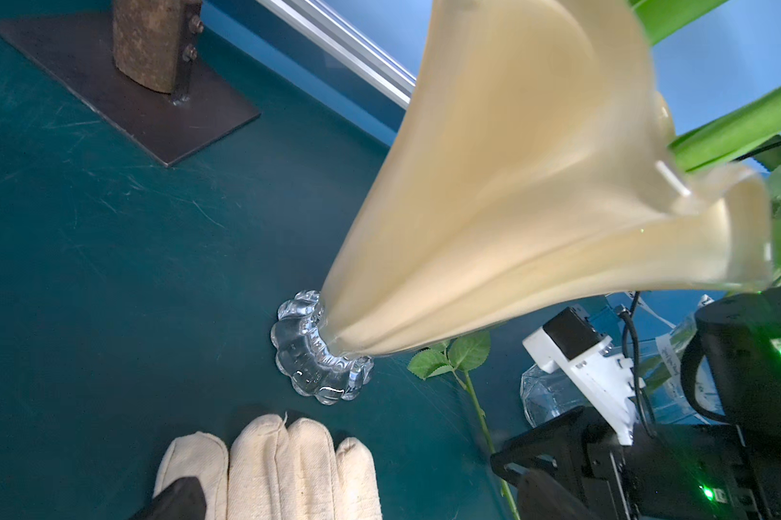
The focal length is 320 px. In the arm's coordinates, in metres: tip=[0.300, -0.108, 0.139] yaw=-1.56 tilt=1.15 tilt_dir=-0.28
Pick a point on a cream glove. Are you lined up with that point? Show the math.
Cream glove: pixel (286, 483)
Going straight down, the gripper lands at: (246, 498)
Offset right in the picture ~ 0.022 m
Offset up in the picture ~ 0.008 m
Picture right, in the arm's axes = (cos(yaw), sin(yaw)) = (cos(-1.56), sin(-1.56)) = (0.011, -1.000)
Picture up, in the arm's axes = (-sin(yaw), cos(yaw)) = (1.000, 0.011)
Move = offset right * picture right + offset up * picture up = 0.022 * (0.011, -1.000) + 0.008 * (1.000, 0.011) = (0.008, -0.022) m
Goal = tip + move = (0.300, -0.108) + (0.008, -0.022) = (0.308, -0.130) m
Distance to move = sqrt(0.008**2 + (-0.022)**2) = 0.023 m
Lined up (within 0.02 m)? 0.023 >= 0.02, so no
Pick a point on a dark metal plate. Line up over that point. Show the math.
Dark metal plate: pixel (122, 82)
Going straight down, the gripper lands at: (246, 498)
Offset right in the picture ~ -0.151 m
Offset up in the picture ~ 0.266 m
Picture right, in the arm's axes = (cos(yaw), sin(yaw)) = (cos(-1.56), sin(-1.56)) = (0.011, -1.000)
Picture up, in the arm's axes = (-sin(yaw), cos(yaw)) = (1.000, 0.011)
Move = offset right * picture right + offset up * picture up = -0.151 * (0.011, -1.000) + 0.266 * (1.000, 0.011) = (0.264, 0.154) m
Goal = tip + move = (0.300, -0.108) + (0.264, 0.154) = (0.564, 0.046) m
Distance to move = sqrt(0.264**2 + 0.154**2) = 0.306 m
Lined up before the move (within 0.02 m)? 0.306 >= 0.02, so no
